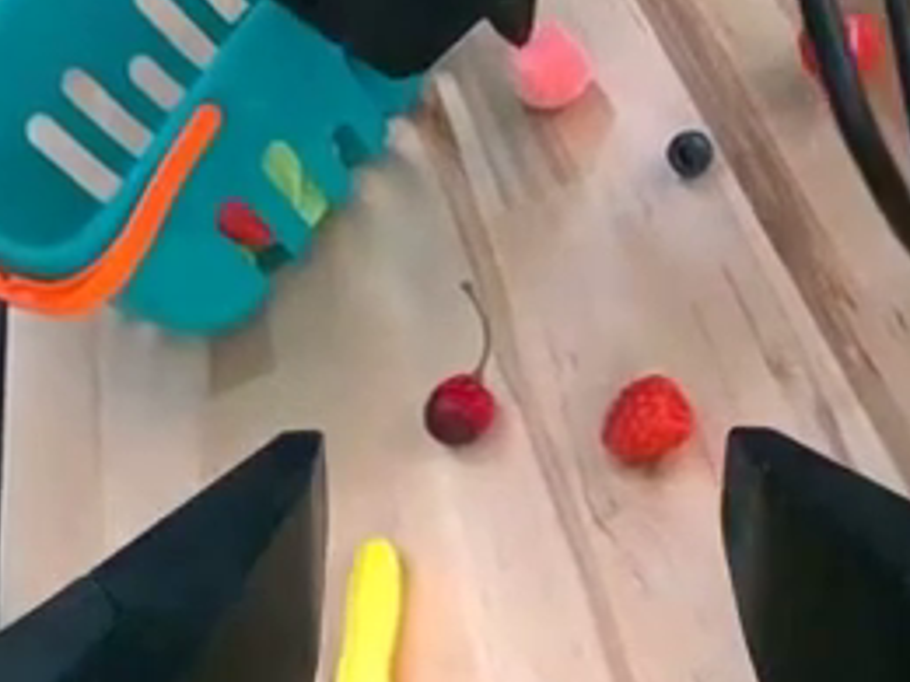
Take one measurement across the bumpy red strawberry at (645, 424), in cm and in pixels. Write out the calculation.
True size: about 2.8 cm
Opposite edges: (614, 456), (681, 389)
Size in pixels = sqrt((681 - 614)^2 + (456 - 389)^2) = 95 px
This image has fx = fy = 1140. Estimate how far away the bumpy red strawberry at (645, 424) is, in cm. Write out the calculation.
Depth = focal length * true size / size in pixels = 1140 * 2.8 / 95 = 33.6 cm
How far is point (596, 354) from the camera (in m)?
0.373
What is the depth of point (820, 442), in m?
0.324
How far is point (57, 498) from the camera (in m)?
0.449
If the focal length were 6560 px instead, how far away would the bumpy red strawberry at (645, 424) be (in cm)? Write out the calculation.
Depth = focal length * true size / size in pixels = 6560 * 2.8 / 95 = 193.3 cm
